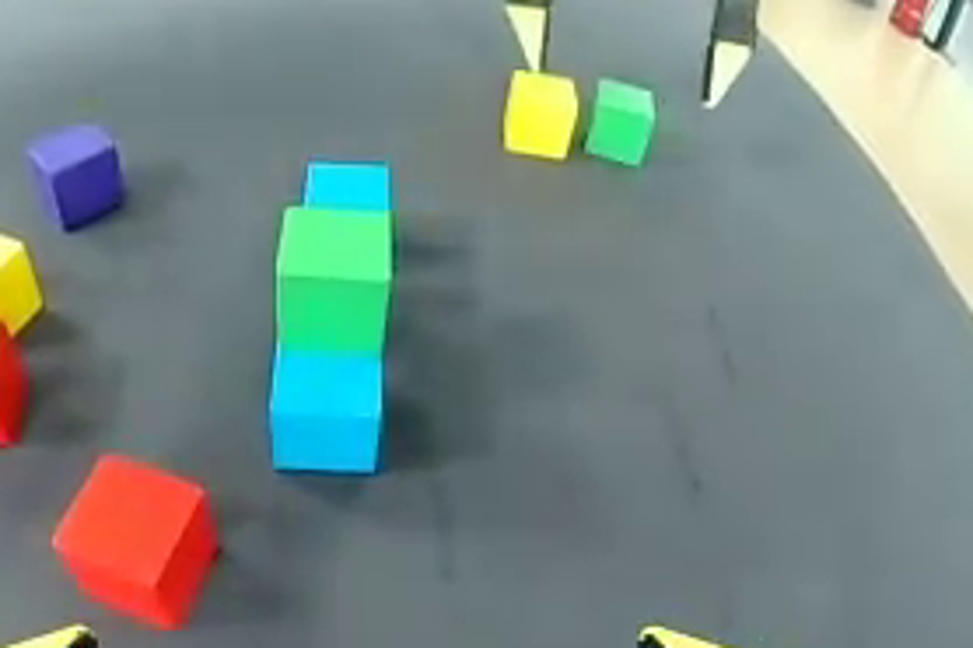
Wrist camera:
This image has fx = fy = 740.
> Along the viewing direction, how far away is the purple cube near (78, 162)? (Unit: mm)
266
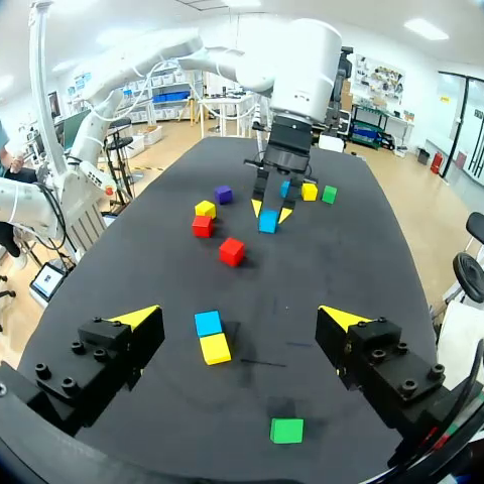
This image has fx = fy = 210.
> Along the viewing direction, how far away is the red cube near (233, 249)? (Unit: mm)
336
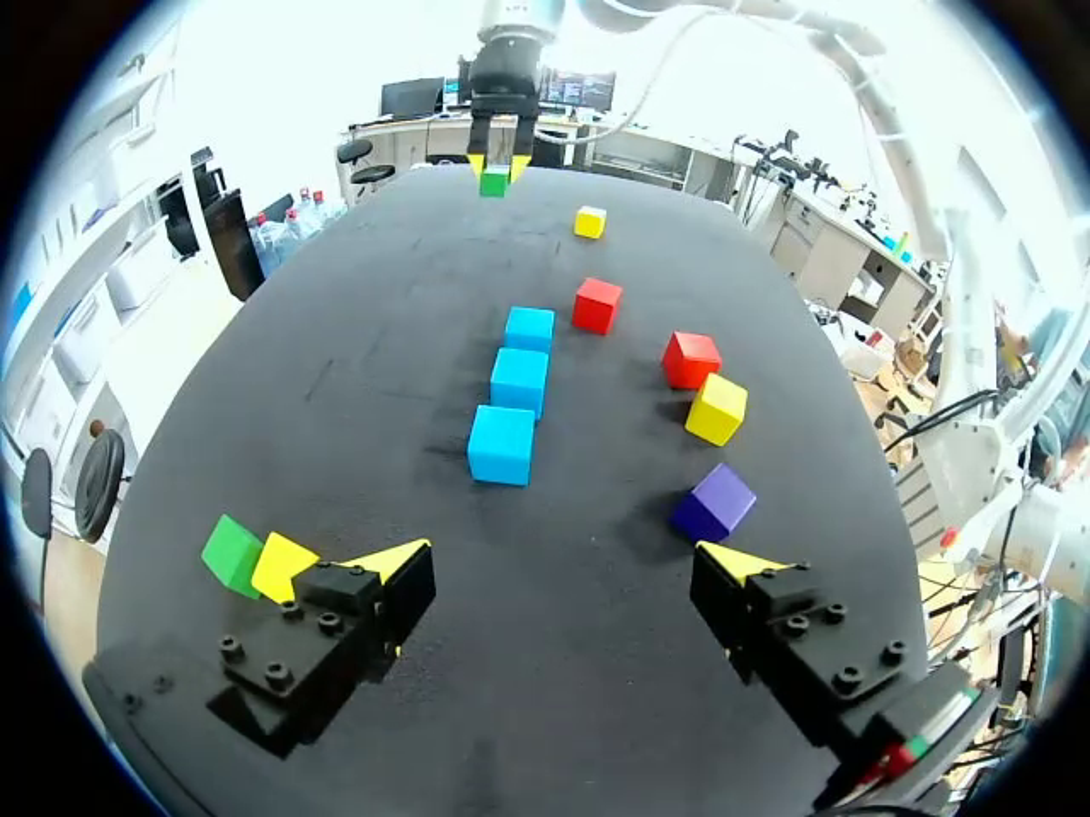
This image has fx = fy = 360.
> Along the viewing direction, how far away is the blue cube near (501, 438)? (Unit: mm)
175
